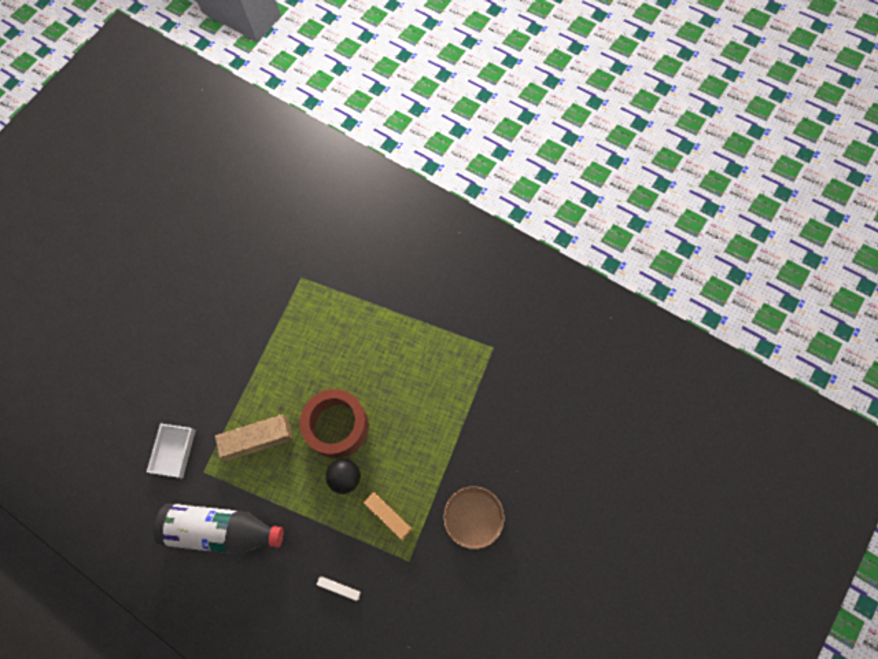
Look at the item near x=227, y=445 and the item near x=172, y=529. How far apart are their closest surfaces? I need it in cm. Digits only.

8

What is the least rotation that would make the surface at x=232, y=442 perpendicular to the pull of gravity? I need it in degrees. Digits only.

0

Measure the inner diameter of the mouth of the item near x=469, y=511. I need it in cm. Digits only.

9

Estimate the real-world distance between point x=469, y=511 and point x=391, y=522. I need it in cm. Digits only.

13

